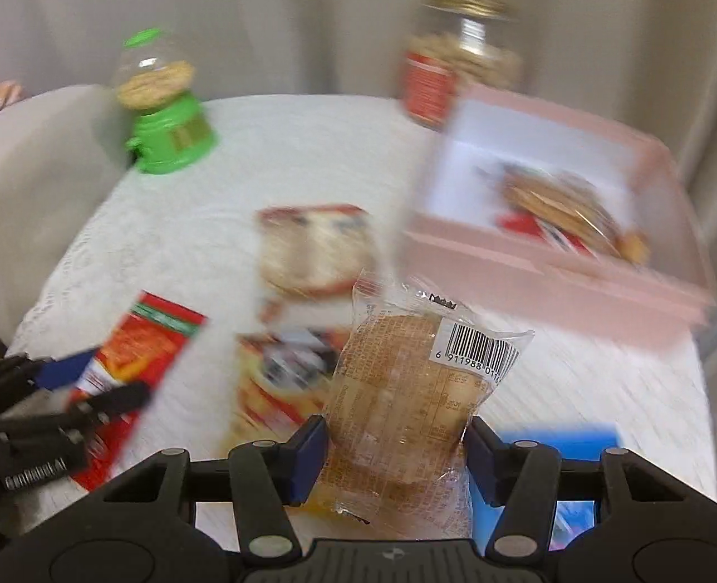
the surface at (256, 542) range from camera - 5.5 cm
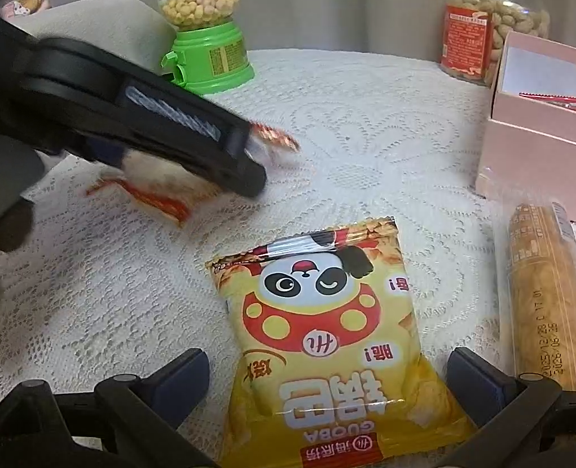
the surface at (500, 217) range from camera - 22.0 cm
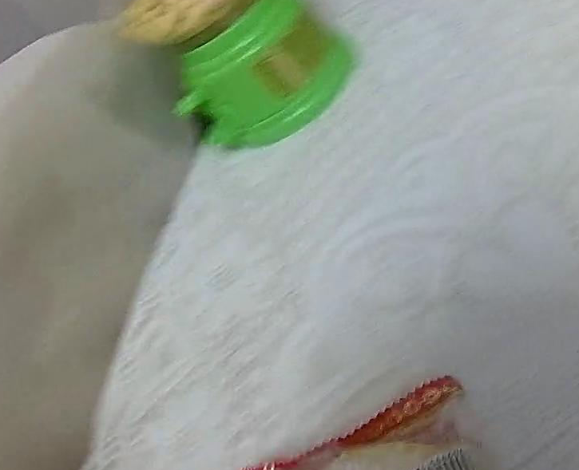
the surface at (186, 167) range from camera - 35.7 cm
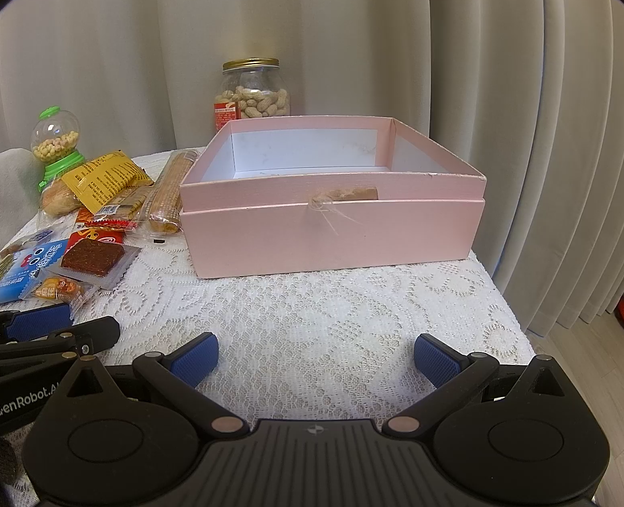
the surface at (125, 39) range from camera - 34.9 cm
